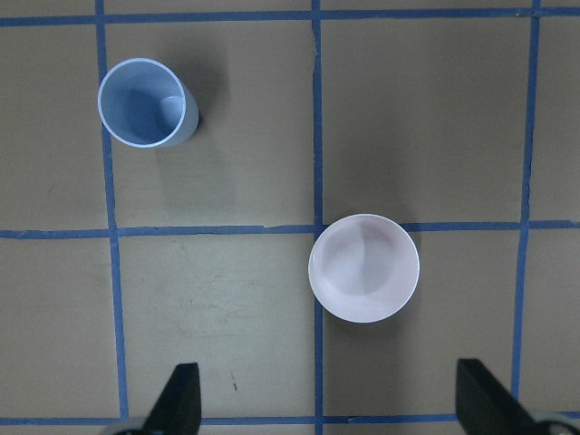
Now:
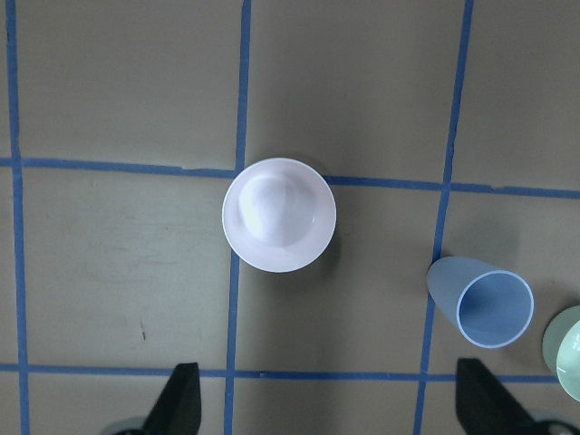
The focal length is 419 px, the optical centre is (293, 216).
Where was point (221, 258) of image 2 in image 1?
[305, 309]
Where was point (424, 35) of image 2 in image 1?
[492, 80]
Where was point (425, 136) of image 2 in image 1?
[500, 177]
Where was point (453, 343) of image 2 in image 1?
[542, 382]
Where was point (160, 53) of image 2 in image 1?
[239, 121]
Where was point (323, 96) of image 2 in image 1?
[395, 147]
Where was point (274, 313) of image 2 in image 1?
[359, 359]
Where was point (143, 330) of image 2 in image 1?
[234, 381]
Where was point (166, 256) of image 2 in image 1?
[253, 310]
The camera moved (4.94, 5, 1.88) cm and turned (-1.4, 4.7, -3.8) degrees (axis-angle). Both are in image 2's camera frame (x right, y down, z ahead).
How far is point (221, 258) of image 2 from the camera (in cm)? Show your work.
Match in image 1: (305, 309)
Lens distortion: small
Without the rotation = (305, 309) rotated by (1.4, -4.7, 3.8) degrees = (265, 298)
Parallax in x = 265 - 221 = 44 px
Pixels from centre = 265 - 293 = -28 px
Depth = (focal length · move right - pixels from centre · move ahead) / parallax = (419 · 4.94 - (-28) · 1.88) / 44 = (2069.86 - (-52.64)) / 44 = 2122.5 / 44 = 48.2 cm
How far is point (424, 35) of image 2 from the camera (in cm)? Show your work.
Match in image 1: (492, 80)
Lens distortion: small
Without the rotation = (492, 80) rotated by (1.4, -4.7, 3.8) degrees = (461, 86)
Parallax in y = 86 - 35 = 51 px
Pixels from centre = 86 - 216 = -130 px
Depth = (focal length · move down - pixels from centre · move ahead) / parallax = (419 · 5 - (-130) · 1.88) / 51 = (2095 - (-244.4)) / 51 = 2339.4 / 51 = 45.9 cm
